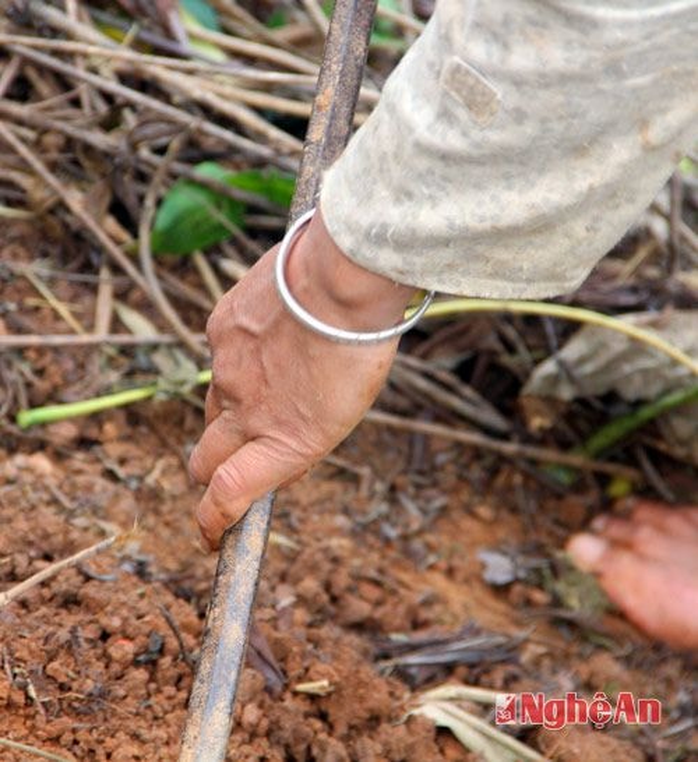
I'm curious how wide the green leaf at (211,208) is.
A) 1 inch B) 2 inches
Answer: B
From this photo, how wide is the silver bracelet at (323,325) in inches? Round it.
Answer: 2 inches.
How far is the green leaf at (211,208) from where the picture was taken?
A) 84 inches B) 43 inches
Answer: B
